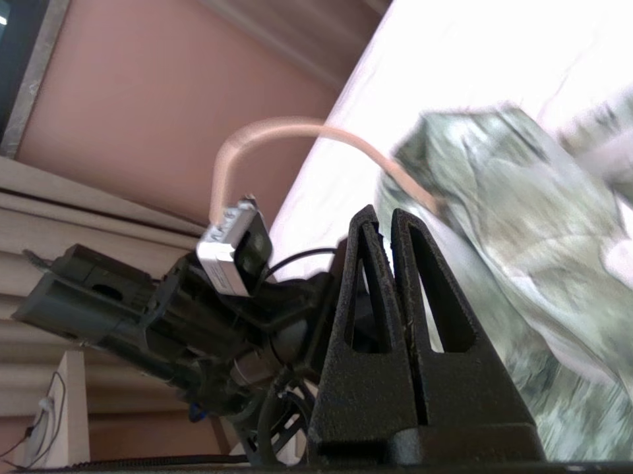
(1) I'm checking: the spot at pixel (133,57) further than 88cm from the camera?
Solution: yes
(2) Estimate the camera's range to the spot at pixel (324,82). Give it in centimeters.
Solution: It's about 174.9cm away.
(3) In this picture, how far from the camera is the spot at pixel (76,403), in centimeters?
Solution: I'd say 131.2cm.
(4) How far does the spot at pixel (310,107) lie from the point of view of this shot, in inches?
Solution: I'd estimate 70.2in.
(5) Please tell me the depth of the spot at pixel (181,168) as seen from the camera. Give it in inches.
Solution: The depth is 65.9in.
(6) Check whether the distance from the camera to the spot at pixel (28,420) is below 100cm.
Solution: no
